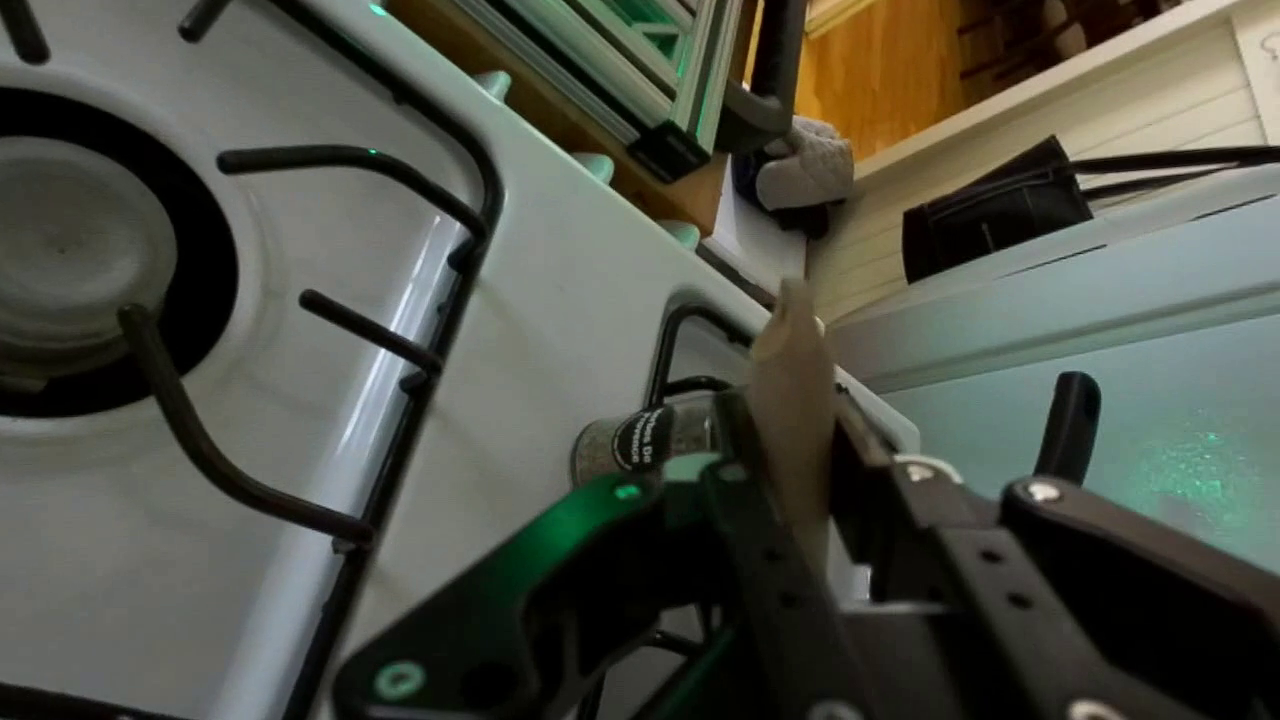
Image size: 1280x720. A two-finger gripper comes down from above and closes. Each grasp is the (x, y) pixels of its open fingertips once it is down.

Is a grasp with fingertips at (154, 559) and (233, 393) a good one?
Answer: No

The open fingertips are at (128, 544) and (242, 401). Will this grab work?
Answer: Yes

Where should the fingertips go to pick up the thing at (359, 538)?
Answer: [[150, 521], [241, 443]]

